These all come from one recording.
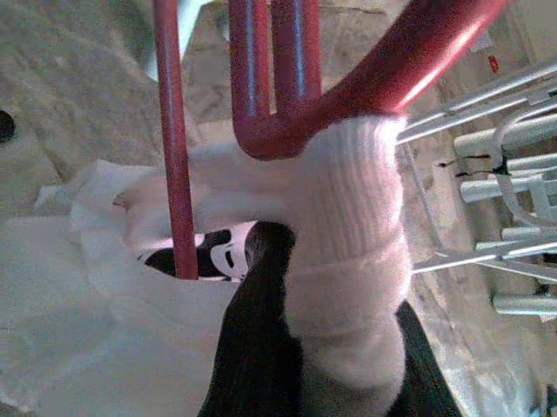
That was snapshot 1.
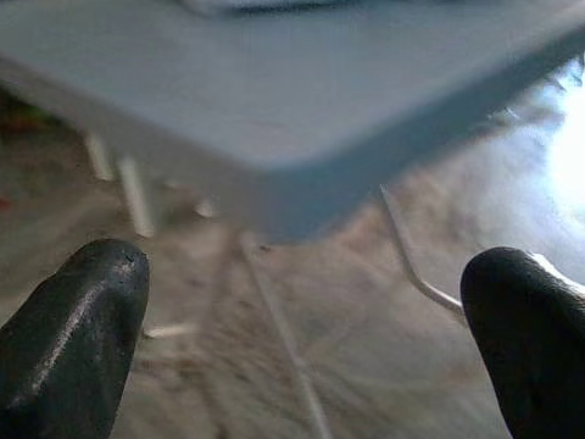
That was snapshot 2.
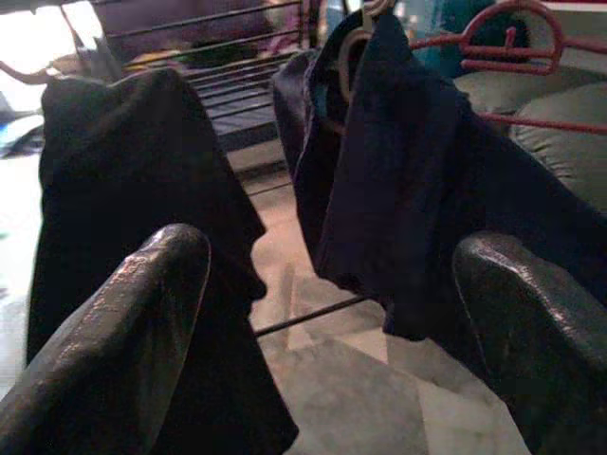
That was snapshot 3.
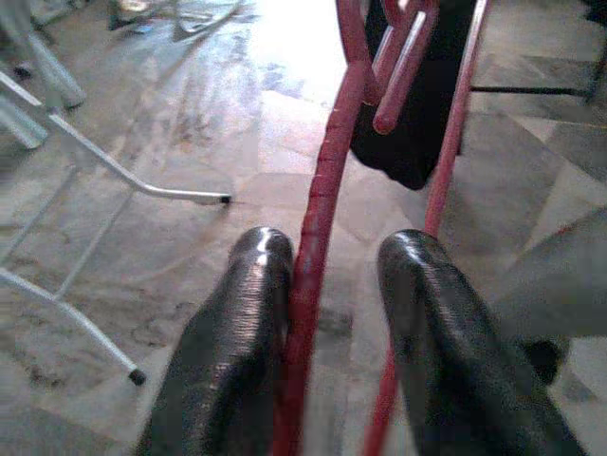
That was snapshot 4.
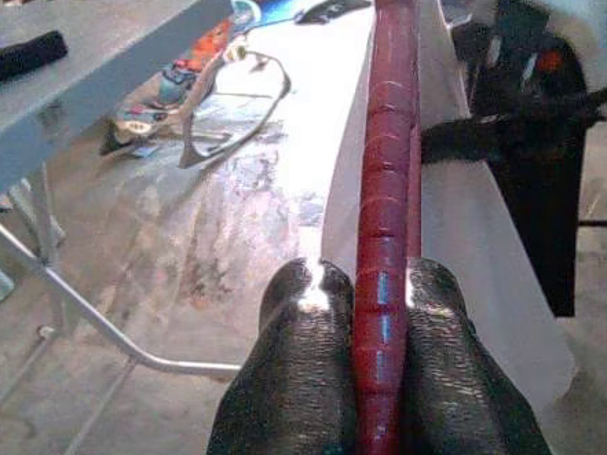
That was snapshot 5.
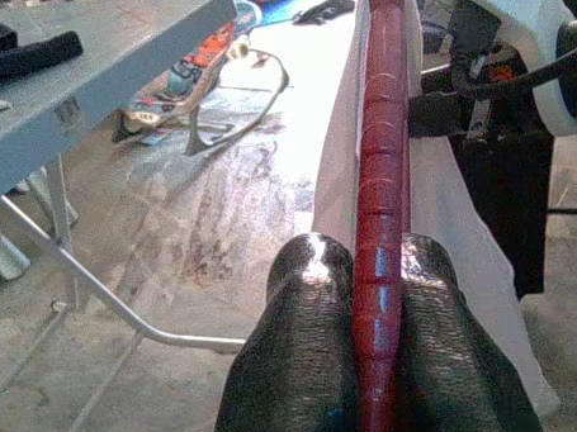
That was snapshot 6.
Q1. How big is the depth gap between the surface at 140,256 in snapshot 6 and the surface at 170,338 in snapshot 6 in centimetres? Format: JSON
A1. {"estimate_cm": 38.8}

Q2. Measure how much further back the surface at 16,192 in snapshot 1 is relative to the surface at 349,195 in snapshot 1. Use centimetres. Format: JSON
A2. {"estimate_cm": 57.9}

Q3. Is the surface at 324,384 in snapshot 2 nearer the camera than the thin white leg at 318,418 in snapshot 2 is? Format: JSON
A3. {"estimate": false}

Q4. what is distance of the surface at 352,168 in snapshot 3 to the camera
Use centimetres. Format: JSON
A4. {"estimate_cm": 30.9}

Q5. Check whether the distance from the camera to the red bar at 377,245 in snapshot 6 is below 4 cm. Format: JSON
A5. {"estimate": false}

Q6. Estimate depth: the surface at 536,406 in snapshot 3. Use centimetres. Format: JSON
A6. {"estimate_cm": 7.0}

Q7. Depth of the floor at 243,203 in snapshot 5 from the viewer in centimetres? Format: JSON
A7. {"estimate_cm": 161.3}

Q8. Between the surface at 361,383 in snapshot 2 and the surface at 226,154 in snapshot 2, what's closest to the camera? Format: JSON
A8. {"estimate": "surface at 226,154 in snapshot 2"}

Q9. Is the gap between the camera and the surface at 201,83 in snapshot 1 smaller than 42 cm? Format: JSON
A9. {"estimate": false}

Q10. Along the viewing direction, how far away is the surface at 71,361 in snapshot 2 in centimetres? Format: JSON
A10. {"estimate_cm": 6.6}

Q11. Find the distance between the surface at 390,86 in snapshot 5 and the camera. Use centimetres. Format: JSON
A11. {"estimate_cm": 10.4}

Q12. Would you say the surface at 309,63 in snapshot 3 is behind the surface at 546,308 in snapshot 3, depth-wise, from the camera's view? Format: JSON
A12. {"estimate": true}

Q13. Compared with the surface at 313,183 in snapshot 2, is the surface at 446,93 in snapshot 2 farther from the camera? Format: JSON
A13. {"estimate": true}

